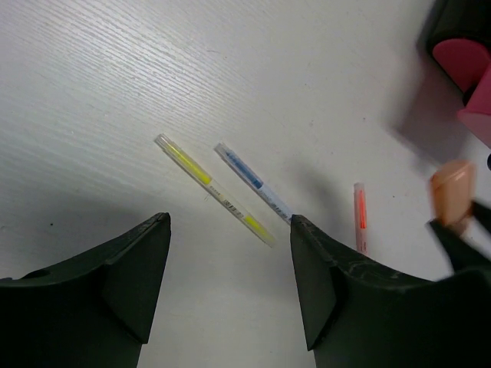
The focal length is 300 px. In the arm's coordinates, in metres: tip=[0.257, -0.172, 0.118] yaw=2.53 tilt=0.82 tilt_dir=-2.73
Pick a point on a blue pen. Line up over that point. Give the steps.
Blue pen: at (229, 156)
Spot straight below the gripper: (169, 183)
Offset right in the image ~ 0.051 m
Offset up in the image ~ 0.019 m
Image right, in the arm's axes = (cos(yaw), sin(yaw)) = (cos(2.53), sin(2.53)) = (-0.819, 0.574)
Image up, in the arm's axes = (-sin(yaw), cos(yaw)) = (-0.574, -0.819)
Move = offset right * image right + offset up * image up = 0.051 * (-0.819, 0.574) + 0.019 * (-0.574, -0.819) = (-0.053, 0.014) m
Goal = tip + move = (0.257, -0.172) + (-0.053, 0.014) = (0.204, -0.158) m
Distance to move = sqrt((-0.053)**2 + 0.014**2) = 0.055 m
Lined up before moving (within 0.02 m)? 0.055 >= 0.02, so no
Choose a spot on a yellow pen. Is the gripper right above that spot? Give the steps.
Yellow pen: at (169, 147)
Spot straight below the gripper: (169, 183)
Offset right in the image ~ 0.002 m
Offset up in the image ~ 0.028 m
Image right, in the arm's axes = (cos(yaw), sin(yaw)) = (cos(2.53), sin(2.53)) = (-0.819, 0.574)
Image up, in the arm's axes = (-sin(yaw), cos(yaw)) = (-0.574, -0.819)
Move = offset right * image right + offset up * image up = 0.002 * (-0.819, 0.574) + 0.028 * (-0.574, -0.819) = (-0.018, -0.022) m
Goal = tip + move = (0.257, -0.172) + (-0.018, -0.022) = (0.239, -0.194) m
Distance to move = sqrt((-0.018)**2 + (-0.022)**2) = 0.028 m
Lined up (within 0.02 m)? 0.028 >= 0.02, so no
